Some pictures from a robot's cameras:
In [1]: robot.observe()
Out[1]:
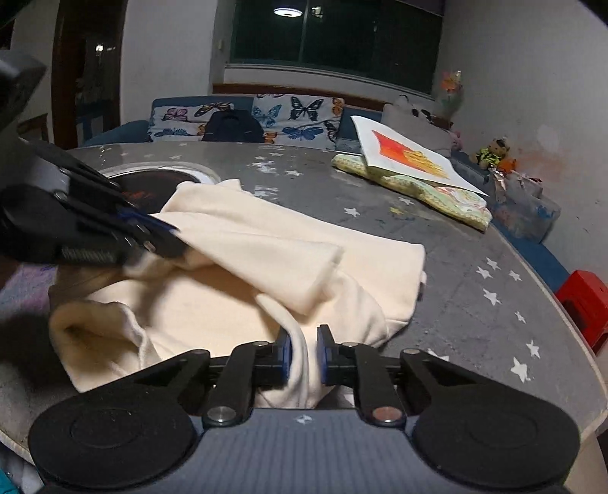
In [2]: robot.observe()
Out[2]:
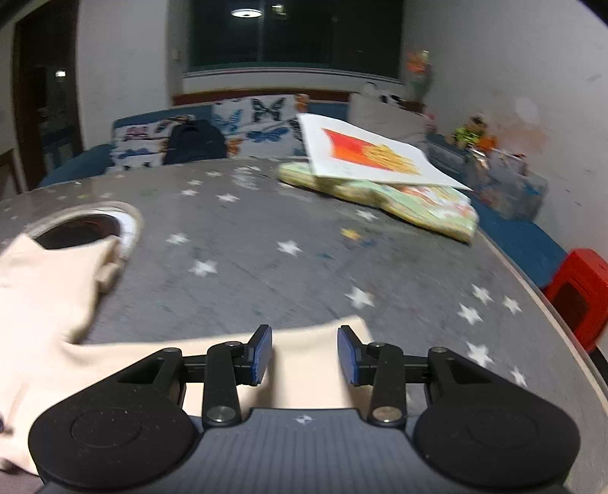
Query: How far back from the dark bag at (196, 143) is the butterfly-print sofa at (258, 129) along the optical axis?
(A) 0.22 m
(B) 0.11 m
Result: A
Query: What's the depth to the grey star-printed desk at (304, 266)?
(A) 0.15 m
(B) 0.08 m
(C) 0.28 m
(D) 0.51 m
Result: C
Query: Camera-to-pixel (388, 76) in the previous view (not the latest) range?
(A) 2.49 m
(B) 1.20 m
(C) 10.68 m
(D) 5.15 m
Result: A
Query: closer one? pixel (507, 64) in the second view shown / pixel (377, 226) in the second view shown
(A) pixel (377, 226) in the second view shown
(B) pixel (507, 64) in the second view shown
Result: A
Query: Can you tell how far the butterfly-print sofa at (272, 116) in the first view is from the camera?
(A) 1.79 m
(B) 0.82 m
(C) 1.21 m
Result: A
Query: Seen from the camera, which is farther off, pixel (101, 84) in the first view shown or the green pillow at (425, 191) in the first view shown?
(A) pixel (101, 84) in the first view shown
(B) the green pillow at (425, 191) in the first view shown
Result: A
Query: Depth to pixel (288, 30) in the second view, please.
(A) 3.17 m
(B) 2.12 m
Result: B
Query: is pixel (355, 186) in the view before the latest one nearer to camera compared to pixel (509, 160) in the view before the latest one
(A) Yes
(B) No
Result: A
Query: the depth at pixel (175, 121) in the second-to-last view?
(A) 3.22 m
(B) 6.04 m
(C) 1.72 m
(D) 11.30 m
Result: C
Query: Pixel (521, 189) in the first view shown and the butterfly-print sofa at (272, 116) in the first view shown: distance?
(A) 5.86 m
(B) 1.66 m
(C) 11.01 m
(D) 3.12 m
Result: B
